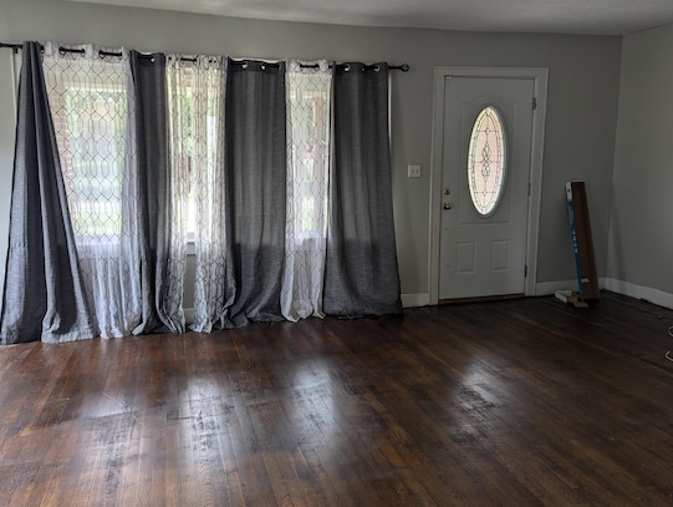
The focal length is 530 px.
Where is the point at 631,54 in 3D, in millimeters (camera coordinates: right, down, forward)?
(2794, -1888, 5027)

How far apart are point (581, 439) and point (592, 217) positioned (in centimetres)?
332

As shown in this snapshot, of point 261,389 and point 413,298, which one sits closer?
point 261,389

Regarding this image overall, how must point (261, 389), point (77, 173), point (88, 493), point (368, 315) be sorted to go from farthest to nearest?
point (368, 315), point (77, 173), point (261, 389), point (88, 493)

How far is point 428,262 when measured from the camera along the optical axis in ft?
16.1

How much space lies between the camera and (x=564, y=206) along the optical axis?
5.23 meters

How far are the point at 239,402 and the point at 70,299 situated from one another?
71.7 inches

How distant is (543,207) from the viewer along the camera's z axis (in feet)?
16.9

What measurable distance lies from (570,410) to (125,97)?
3587mm

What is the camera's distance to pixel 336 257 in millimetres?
4475

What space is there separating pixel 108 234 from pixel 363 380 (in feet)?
7.20

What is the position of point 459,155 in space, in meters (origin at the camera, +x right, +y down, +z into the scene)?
(1.13, -0.90, 4.83)

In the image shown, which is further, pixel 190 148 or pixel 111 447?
pixel 190 148

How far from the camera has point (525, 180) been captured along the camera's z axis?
16.6ft

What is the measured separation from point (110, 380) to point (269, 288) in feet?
4.94

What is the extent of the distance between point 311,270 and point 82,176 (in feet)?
6.31

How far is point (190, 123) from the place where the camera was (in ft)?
13.2

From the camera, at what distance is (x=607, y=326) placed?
4333mm

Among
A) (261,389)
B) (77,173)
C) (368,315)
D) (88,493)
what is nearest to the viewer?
(88,493)

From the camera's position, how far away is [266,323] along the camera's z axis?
14.3 ft

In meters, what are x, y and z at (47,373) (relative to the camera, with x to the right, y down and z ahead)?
(-1.83, 0.75, 3.31)

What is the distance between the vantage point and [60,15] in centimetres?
371

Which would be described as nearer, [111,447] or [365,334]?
[111,447]
